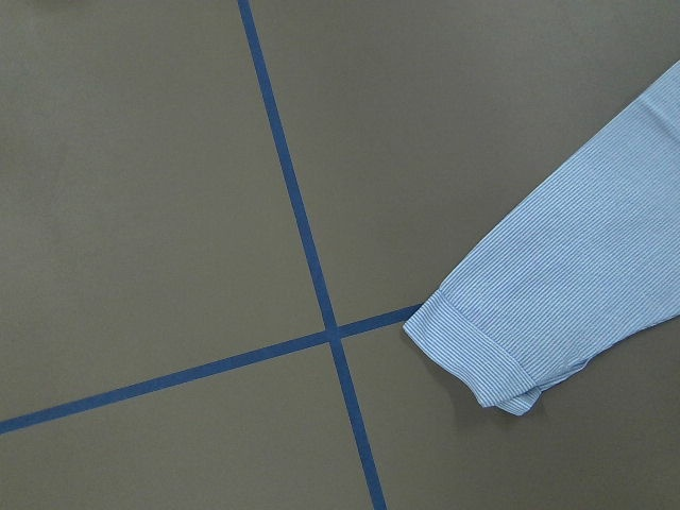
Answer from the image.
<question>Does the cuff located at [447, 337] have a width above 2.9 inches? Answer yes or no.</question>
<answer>No.</answer>
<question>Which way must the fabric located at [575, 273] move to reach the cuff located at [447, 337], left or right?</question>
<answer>Left.</answer>
